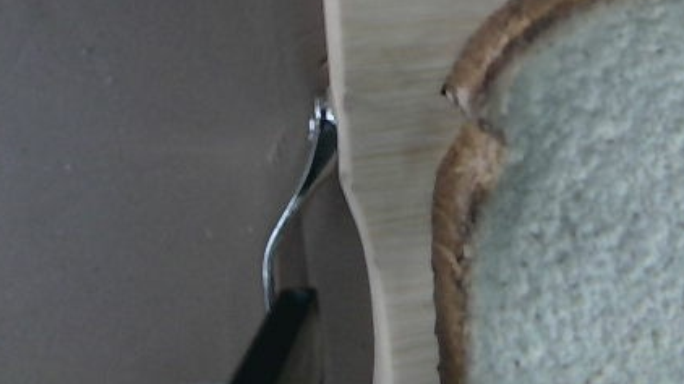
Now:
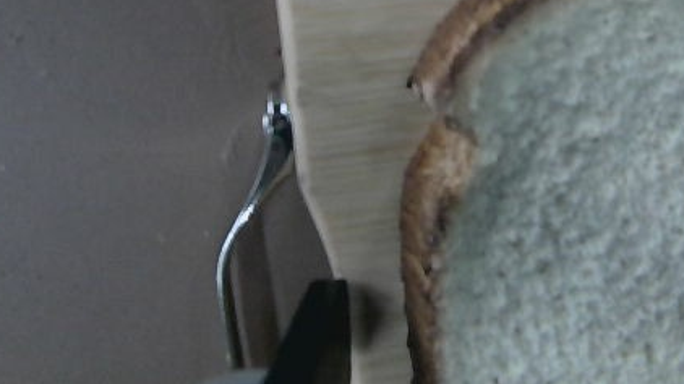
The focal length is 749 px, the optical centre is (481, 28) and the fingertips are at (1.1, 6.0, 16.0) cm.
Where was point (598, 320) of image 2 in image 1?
[610, 307]
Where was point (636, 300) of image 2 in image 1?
[644, 289]
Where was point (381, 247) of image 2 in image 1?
[414, 239]
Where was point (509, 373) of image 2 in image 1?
[530, 356]
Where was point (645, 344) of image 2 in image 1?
[652, 330]
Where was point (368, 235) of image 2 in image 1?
[403, 228]
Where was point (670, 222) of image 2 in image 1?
[675, 217]
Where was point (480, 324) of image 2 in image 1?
[505, 310]
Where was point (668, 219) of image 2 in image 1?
[674, 214]
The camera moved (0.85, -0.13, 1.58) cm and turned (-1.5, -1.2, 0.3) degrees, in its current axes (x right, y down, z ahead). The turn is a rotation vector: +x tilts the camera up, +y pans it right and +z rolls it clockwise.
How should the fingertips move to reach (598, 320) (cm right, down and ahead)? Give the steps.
In image 1: (610, 307)
Lens distortion: small
Corrected for the turn = (610, 307) rotated by (1.5, 1.2, -0.3) degrees = (626, 285)
Parallax in y = 285 − 320 = -35 px
Pixels from centre = 285 − 28 = 257 px
Depth = (focal length × move down − pixels from centre × move ahead) / parallax = (749 × (-0.13) − 257 × 1.58) / (-35) = (-97.37 − 406.06) / (-35) = -503.43 / (-35) = 14.4 cm
Right of the camera = (x − centre x) × depth / focal length = (598 − 481) × 14.4 / 749 = 2.2 cm
Down from the camera = (y − centre y) × depth / focal length = (320 − 28) × 14.4 / 749 = 5.6 cm
From the fingertips = (right, down, depth) − fingertips = (2.2, 5.6, 14.4) − (1.1, 6.0, 16.0) = (1.1, -0.4, -1.6) cm
Would the fingertips close on that exact spot? yes
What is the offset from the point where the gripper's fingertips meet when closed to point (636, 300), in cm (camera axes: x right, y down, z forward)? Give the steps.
In image 1: (644, 289)
Lens distortion: small
Corrected for the turn = (644, 289) rotated by (1.5, 1.2, -0.3) degrees = (660, 268)
Parallax in y = 268 − 300 = -32 px
Pixels from centre = 268 − 28 = 240 px
Depth = (focal length × move down − pixels from centre × move ahead) / parallax = (749 × (-0.13) − 240 × 1.58) / (-32) = (-97.37 − 379.2) / (-32) = -476.57 / (-32) = 14.9 cm
Right of the camera = (x − centre x) × depth / focal length = (636 − 481) × 14.9 / 749 = 3.1 cm
Down from the camera = (y − centre y) × depth / focal length = (300 − 28) × 14.9 / 749 = 5.4 cm
From the fingertips = (right, down, depth) − fingertips = (3.1, 5.4, 14.9) − (1.1, 6.0, 16.0) = (2.0, -0.6, -1.1) cm
Would the fingertips close on that exact spot? maybe
